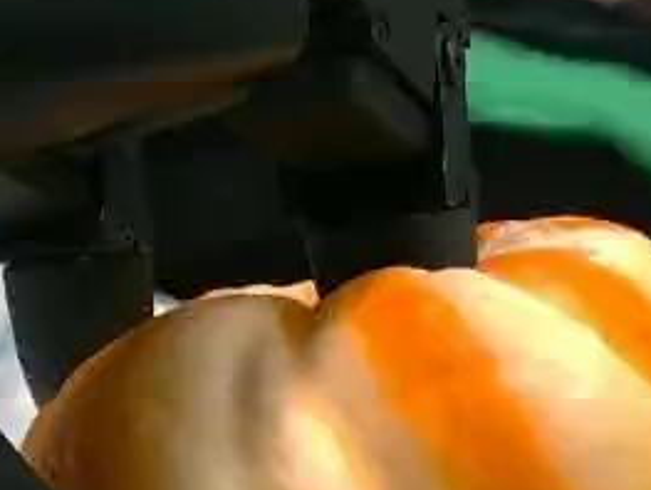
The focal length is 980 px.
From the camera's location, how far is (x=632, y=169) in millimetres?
617

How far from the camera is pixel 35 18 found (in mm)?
67

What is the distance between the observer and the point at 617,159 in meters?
0.618

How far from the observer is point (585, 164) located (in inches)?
24.33

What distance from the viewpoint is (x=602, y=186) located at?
2.024ft
